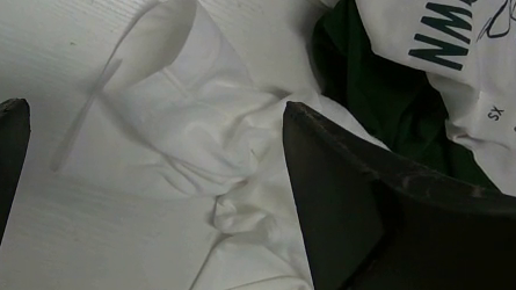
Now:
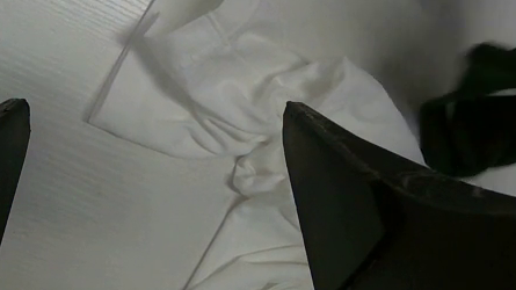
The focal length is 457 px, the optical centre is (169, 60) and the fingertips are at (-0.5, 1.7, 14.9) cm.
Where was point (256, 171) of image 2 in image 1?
[237, 209]
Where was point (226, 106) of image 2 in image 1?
[196, 151]
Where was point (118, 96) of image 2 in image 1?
[86, 145]
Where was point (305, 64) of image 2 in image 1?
[275, 102]
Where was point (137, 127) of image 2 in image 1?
[107, 173]
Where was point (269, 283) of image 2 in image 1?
out of view
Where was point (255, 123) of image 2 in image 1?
[227, 167]
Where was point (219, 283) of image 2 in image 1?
out of view
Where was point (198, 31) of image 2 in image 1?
[155, 88]
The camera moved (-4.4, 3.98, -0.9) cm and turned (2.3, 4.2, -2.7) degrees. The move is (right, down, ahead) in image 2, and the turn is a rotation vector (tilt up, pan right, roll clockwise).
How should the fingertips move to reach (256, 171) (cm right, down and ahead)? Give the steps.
Same point in image 1: (237, 209)
Lens distortion: small
Corrected for the turn = (237, 209) rotated by (-2.3, -4.2, 2.7) degrees = (196, 231)
Shift in x = 196 - 256 = -60 px
Pixels from centre = 196 - 169 = 27 px
Depth = (focal length × move right - pixels from centre × move ahead) / shift = (457 × (-4.4) - 27 × (-0.9)) / (-60) = (-2010.8 - (-24.3)) / (-60) = -1986.5 / (-60) = 33.1 cm
Right of the camera = (x - centre x) × depth / focal length = (256 - 169) × 33.1 / 457 = 6.3 cm
Down from the camera = (y - centre y) × depth / focal length = (171 - 60) × 33.1 / 457 = 8.0 cm
Offset = (right, down, depth) - fingertips = (6.3, 8.0, 33.1) - (-0.5, 1.7, 14.9) = (6.8, 6.3, 18.2) cm
Between the fingers? no
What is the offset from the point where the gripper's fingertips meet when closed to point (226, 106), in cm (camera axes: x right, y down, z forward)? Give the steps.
Same point in image 1: (196, 151)
Lens distortion: small
Corrected for the turn = (196, 151) rotated by (-2.3, -4.2, 2.7) degrees = (158, 170)
Shift in x = 158 - 226 = -68 px
Pixels from centre = 158 - 169 = -11 px
Depth = (focal length × move right - pixels from centre × move ahead) / shift = (457 × (-4.4) - (-11) × (-0.9)) / (-68) = (-2010.8 - 9.9) / (-68) = -2020.7 / (-68) = 29.7 cm
Right of the camera = (x - centre x) × depth / focal length = (226 - 169) × 29.7 / 457 = 3.7 cm
Down from the camera = (y - centre y) × depth / focal length = (106 - 60) × 29.7 / 457 = 3.0 cm
Offset = (right, down, depth) - fingertips = (3.7, 3.0, 29.7) - (-0.5, 1.7, 14.9) = (4.2, 1.3, 14.8) cm
Between the fingers? no
